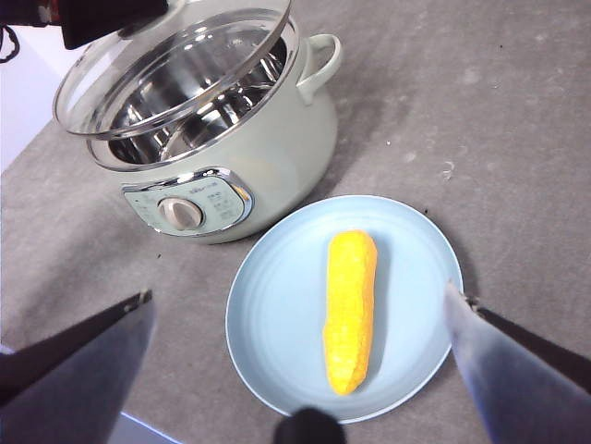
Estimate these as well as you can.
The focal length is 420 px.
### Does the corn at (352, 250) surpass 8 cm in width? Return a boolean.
False

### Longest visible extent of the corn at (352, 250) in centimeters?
12.8

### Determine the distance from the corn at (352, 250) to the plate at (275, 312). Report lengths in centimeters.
9.4

